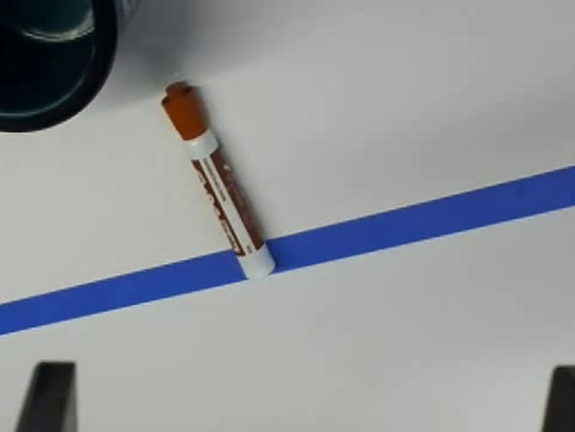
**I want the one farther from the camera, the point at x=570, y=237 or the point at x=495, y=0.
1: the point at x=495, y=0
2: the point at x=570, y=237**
2

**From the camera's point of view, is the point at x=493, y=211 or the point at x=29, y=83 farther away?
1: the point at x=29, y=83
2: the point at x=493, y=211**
2

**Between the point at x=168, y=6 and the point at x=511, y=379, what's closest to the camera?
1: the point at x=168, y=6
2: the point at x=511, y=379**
1

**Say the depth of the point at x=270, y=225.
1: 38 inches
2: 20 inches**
2

